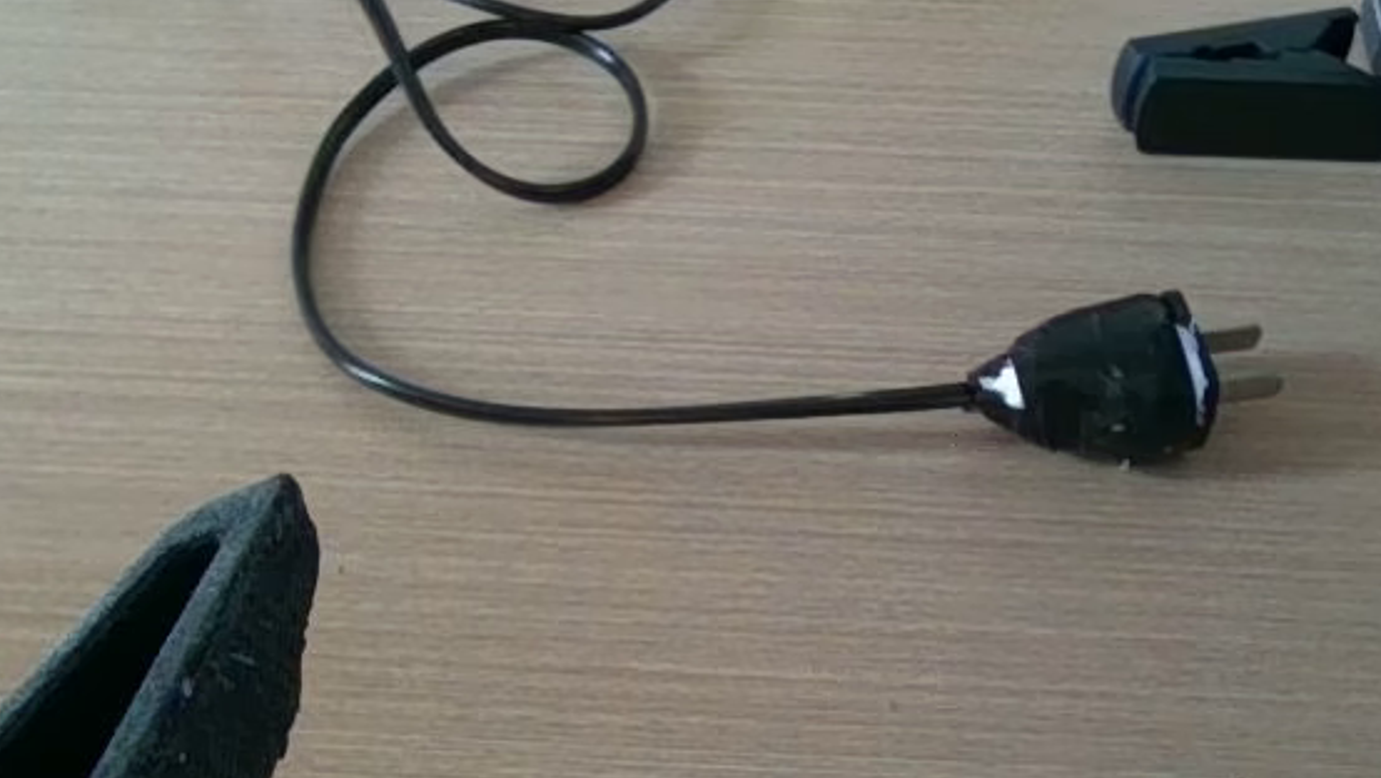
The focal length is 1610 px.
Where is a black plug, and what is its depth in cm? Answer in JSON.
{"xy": [1113, 390], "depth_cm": 28.7}
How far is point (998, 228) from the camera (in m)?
0.34
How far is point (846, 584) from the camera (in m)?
0.29
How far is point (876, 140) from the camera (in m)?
0.36
